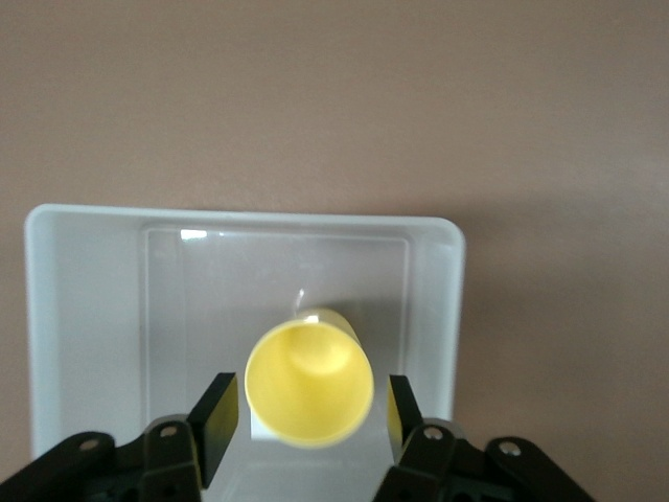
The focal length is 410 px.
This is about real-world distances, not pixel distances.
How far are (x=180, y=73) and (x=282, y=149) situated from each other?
100 millimetres

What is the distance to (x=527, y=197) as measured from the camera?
30.9 cm

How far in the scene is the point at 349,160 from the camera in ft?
1.03

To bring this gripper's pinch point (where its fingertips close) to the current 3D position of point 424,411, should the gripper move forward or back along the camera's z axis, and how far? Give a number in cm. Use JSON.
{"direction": "forward", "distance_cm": 10.4}

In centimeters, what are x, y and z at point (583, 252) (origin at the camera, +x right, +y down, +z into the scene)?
(18.9, -0.2, 30.9)

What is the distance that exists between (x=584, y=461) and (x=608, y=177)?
225 mm

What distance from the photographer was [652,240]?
30.6 centimetres

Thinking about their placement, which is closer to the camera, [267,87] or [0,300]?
[267,87]

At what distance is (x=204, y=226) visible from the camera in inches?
12.68

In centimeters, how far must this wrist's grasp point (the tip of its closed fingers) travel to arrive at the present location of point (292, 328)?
15.9

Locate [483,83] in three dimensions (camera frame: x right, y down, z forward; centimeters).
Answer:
(11.0, -13.0, 30.5)

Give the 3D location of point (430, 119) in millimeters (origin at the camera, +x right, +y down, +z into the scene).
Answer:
(70, -104, 308)

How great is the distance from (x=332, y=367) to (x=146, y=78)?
27.1 cm

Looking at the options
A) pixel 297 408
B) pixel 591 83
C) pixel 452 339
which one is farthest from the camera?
pixel 591 83

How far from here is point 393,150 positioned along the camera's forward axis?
0.31 m

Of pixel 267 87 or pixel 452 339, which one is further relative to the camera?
pixel 267 87

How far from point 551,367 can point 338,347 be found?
0.17m

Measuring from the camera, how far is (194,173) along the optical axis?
1.050ft

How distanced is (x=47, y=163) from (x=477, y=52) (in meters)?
0.35

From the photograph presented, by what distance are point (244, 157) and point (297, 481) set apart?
269 millimetres

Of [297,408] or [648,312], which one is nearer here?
[297,408]

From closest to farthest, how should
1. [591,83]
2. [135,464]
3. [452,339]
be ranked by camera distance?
[135,464] < [452,339] < [591,83]

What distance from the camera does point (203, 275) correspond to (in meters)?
0.33

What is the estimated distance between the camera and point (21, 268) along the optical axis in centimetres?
33.4

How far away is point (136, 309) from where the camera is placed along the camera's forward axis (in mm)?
329

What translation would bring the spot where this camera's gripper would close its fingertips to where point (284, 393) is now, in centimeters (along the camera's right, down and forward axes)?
(-2.7, 3.5, 11.9)

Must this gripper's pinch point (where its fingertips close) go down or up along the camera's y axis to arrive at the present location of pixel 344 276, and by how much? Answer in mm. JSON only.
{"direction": "up", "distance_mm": 46}
